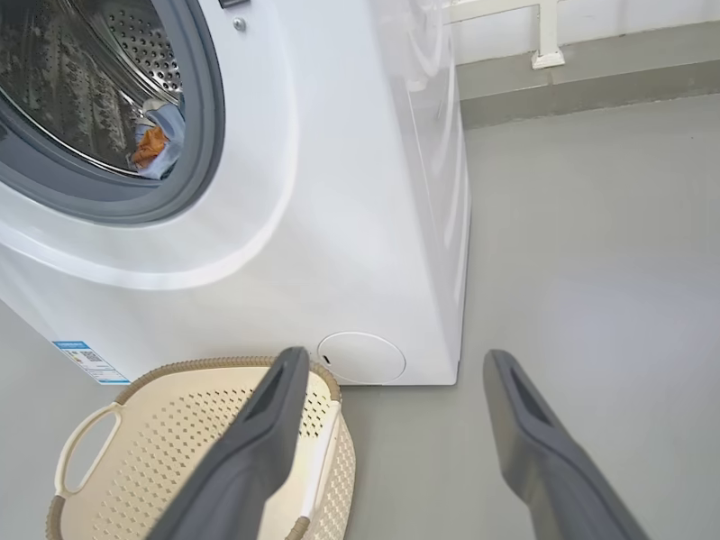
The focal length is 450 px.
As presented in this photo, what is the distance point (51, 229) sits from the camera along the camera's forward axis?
0.504 m

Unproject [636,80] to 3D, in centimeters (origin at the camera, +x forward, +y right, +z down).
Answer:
(90.8, 58.2, -39.9)

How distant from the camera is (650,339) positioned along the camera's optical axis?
52.0 cm

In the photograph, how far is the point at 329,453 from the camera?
1.249ft

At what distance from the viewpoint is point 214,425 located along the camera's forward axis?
0.574 meters

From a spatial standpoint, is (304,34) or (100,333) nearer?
(304,34)

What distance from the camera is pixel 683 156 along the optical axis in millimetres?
760

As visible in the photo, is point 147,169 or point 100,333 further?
point 100,333

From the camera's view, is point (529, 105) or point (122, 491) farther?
point (529, 105)

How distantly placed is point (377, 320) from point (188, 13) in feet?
1.023

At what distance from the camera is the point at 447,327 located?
48.2 cm

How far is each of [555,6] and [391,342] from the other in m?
0.855

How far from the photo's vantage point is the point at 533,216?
0.752m

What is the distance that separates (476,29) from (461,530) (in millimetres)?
1026

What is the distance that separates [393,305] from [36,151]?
42.3 centimetres

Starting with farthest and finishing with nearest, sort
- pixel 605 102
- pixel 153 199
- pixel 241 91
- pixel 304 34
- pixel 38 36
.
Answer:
pixel 605 102
pixel 38 36
pixel 153 199
pixel 241 91
pixel 304 34

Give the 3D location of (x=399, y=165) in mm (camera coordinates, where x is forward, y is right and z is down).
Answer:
(342, 31, -80)

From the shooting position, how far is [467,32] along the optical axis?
1034 mm

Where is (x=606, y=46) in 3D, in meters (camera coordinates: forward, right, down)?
(1.021, 0.581, -0.526)

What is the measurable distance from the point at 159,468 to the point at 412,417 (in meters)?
0.311

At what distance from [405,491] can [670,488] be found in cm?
26.2

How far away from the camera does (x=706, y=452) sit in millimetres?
410

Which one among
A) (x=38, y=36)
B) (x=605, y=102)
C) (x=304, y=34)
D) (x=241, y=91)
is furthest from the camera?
(x=605, y=102)
